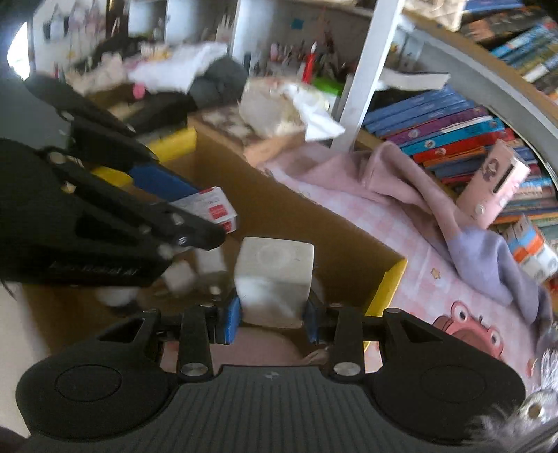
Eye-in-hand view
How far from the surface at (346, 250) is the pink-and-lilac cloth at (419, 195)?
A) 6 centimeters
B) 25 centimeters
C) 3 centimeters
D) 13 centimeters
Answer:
B
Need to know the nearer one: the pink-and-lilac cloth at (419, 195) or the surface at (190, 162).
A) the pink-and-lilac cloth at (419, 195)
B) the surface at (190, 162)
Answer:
B
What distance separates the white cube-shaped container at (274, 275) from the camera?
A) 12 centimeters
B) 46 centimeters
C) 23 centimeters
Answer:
A
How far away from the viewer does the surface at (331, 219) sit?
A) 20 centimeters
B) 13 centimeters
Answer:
A
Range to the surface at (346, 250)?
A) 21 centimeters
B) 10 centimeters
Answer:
A
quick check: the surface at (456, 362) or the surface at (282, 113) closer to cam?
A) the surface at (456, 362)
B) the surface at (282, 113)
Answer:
A
